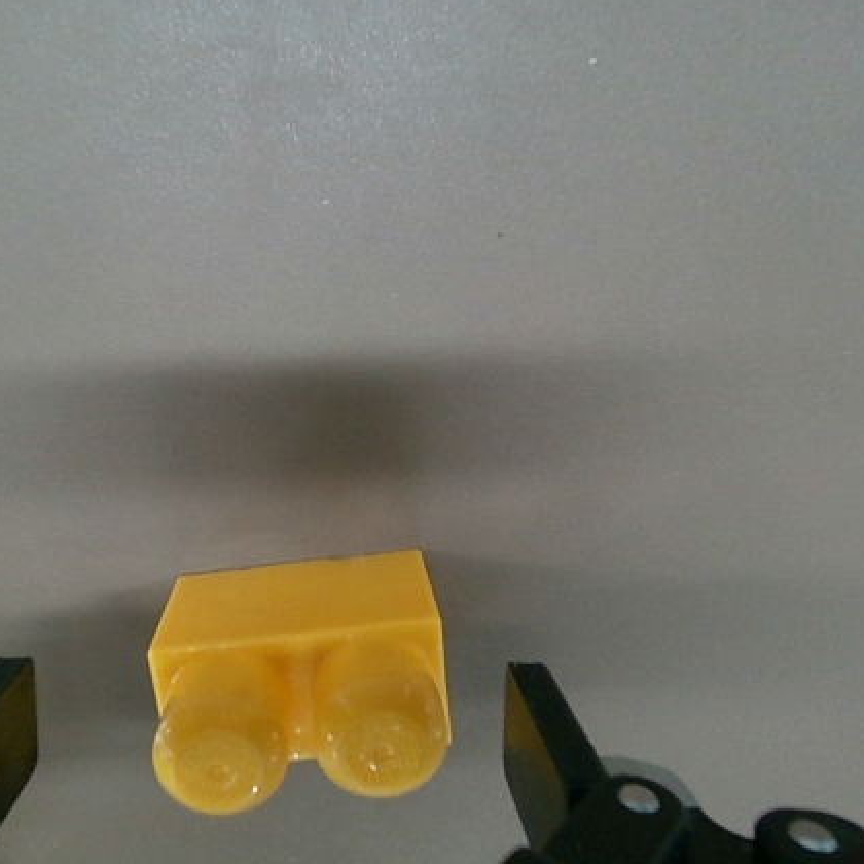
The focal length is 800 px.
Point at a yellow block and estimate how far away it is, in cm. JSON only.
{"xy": [282, 663], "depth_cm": 16.7}
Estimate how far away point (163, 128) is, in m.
0.179
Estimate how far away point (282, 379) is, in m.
0.190
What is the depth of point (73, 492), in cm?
19.5
